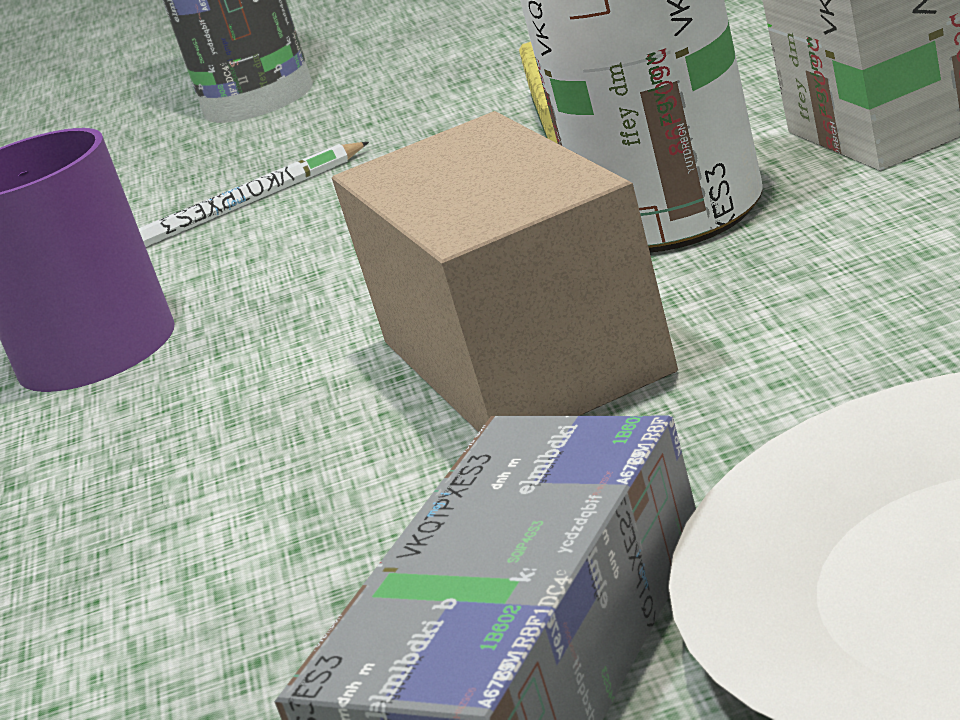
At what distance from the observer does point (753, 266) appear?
630mm

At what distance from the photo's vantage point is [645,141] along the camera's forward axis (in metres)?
0.638

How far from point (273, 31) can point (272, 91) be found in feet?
0.107

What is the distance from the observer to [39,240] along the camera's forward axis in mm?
669

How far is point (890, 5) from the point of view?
650mm

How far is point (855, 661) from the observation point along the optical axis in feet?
1.364

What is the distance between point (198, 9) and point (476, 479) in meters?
0.541

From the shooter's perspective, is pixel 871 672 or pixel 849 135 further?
pixel 849 135

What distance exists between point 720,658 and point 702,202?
0.273 metres

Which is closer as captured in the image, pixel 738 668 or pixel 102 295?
pixel 738 668

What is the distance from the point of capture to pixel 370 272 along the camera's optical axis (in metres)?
0.629

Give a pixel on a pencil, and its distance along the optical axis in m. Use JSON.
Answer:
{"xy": [248, 192], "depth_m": 0.833}

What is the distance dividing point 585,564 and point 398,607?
0.047 meters

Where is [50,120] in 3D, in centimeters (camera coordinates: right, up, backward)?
(-26.6, 14.8, -107.4)

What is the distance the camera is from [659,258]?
65.8 centimetres

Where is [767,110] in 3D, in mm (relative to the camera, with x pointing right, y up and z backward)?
(127, 110, -764)

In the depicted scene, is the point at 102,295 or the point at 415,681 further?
the point at 102,295

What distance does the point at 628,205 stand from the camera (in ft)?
1.794
